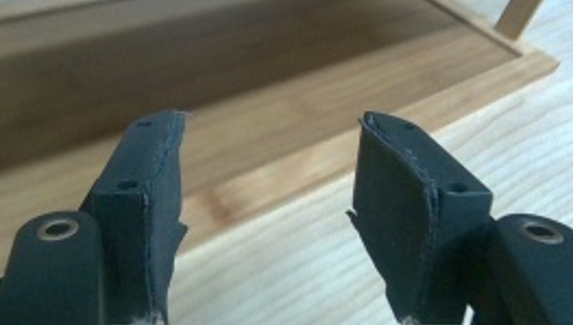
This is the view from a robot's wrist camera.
I'm trying to figure out how much farther back the lowest shelf at (x=125, y=92) is than point (x=177, y=265). Any idea?
(1) 6.2 centimetres (2) 3.6 centimetres (3) 2.1 centimetres
Answer:
1
What's the camera depth reading for point (x=282, y=138)?
(1) 27.3 centimetres (2) 46.2 centimetres
Answer:
1
Range to point (x=68, y=291)?
(1) 2.0 centimetres (2) 5.8 centimetres (3) 3.4 centimetres (4) 9.9 centimetres
Answer:
2
please estimate depth for point (x=284, y=136)
(1) 42.4 centimetres (2) 27.5 centimetres
Answer:
2
Check: point (x=534, y=219) nearer than 4.3 centimetres to camera?
(1) Yes (2) No
Answer:
2
